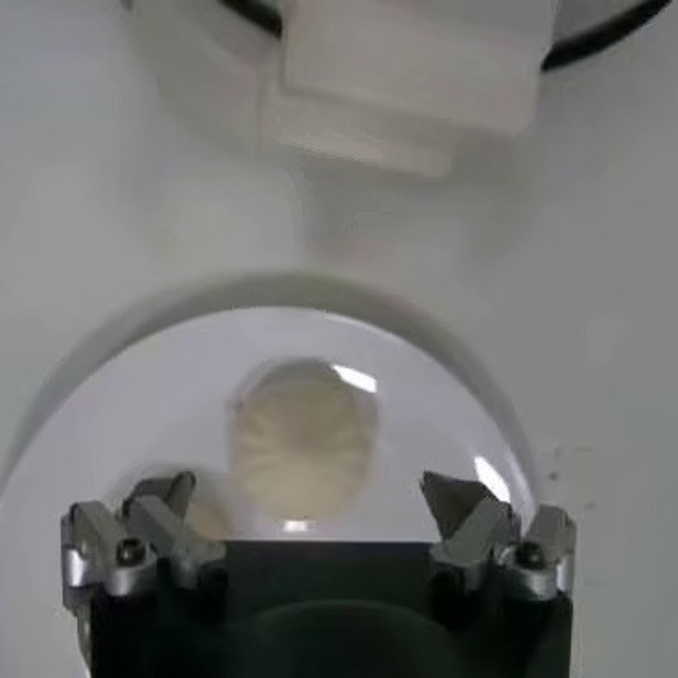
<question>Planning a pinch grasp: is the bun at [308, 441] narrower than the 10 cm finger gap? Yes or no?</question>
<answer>yes</answer>
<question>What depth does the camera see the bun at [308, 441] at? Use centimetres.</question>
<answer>33.5 cm</answer>
